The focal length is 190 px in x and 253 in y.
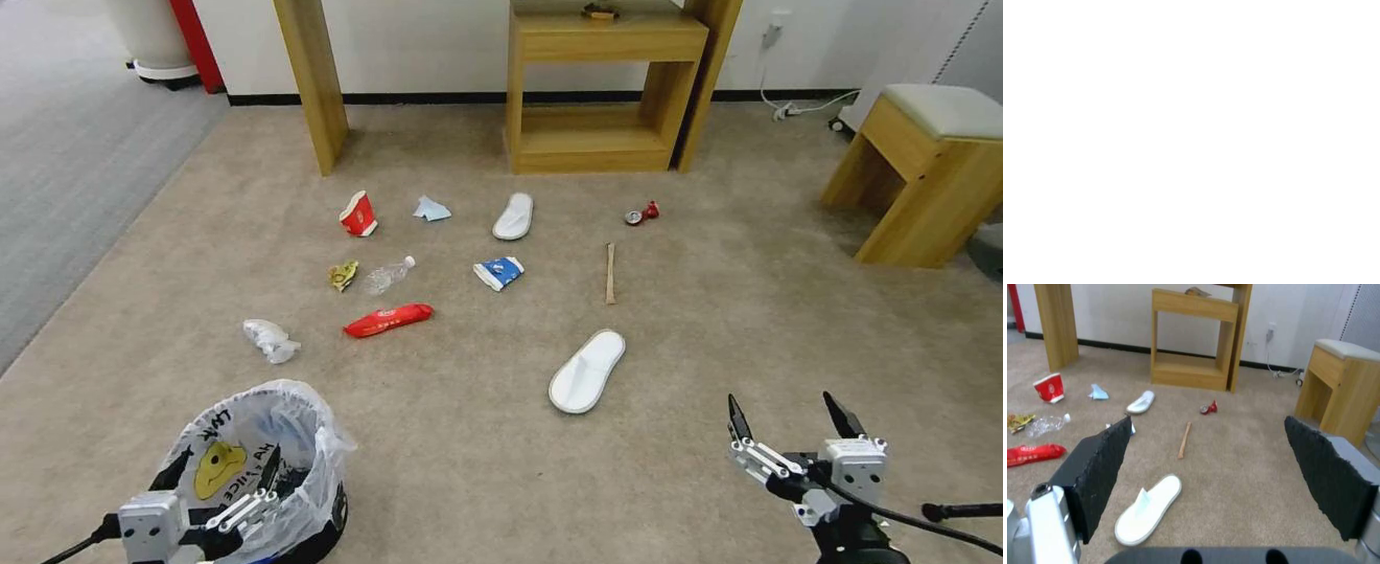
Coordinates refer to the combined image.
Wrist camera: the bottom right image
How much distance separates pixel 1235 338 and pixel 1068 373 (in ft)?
3.96

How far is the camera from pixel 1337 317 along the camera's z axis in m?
1.40

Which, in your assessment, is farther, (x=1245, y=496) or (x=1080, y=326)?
(x=1080, y=326)

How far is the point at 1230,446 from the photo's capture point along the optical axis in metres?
0.94

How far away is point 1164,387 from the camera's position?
135.3 centimetres

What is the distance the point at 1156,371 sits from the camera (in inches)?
52.70

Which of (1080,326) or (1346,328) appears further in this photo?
(1080,326)

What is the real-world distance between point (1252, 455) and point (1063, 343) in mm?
1471

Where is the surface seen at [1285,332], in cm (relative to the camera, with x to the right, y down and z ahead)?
(95.6, -71.1, 192.4)

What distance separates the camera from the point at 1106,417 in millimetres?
985

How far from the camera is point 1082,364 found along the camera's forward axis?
4.830ft

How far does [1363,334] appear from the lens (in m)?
1.30

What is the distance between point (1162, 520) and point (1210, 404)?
759 mm

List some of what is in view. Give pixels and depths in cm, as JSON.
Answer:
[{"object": "wooden stool", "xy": [1345, 385], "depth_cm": 91.1}]

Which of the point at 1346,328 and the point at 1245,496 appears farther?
the point at 1346,328

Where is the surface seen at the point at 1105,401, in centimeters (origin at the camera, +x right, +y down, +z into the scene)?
(-52.0, -9.3, 109.6)

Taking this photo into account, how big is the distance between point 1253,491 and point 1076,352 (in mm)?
1655

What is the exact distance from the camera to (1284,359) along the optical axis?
2031 mm
